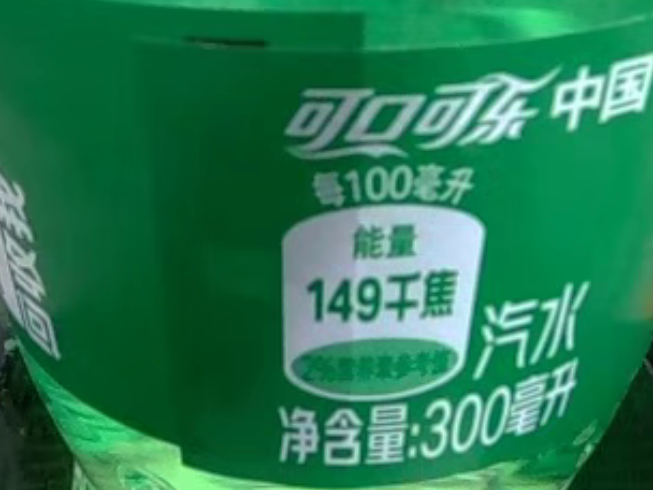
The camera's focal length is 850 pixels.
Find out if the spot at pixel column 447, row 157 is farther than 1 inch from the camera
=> Yes
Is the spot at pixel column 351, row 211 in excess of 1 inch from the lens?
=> Yes
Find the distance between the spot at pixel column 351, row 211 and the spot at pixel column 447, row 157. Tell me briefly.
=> It comes to 0.3 inches.
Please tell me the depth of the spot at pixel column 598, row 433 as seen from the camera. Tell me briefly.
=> It's 2.9 inches away.
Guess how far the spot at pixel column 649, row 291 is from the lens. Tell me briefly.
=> I'd estimate 2.6 inches.
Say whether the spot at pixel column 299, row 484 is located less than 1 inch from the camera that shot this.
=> No
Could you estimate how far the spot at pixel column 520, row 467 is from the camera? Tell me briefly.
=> Somewhere near 2.7 inches.
